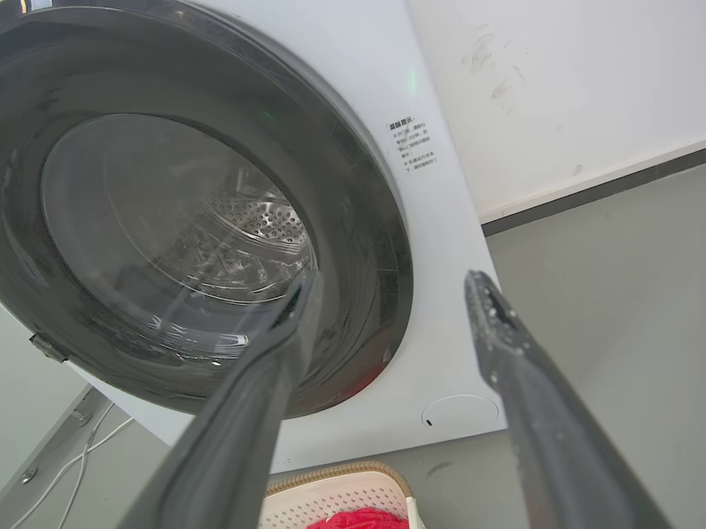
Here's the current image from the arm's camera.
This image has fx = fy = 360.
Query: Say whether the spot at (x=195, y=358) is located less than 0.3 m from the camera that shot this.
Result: no
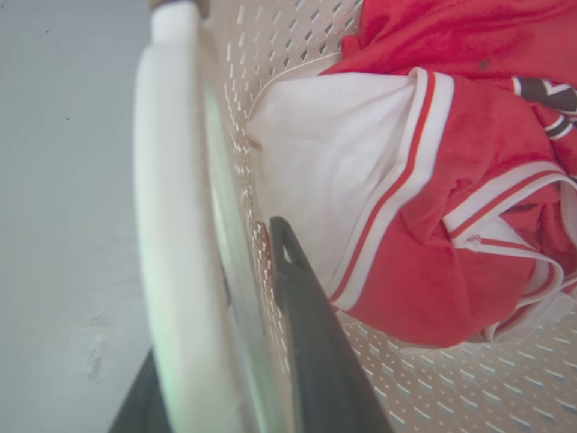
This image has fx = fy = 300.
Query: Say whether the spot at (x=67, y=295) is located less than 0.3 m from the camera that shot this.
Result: yes
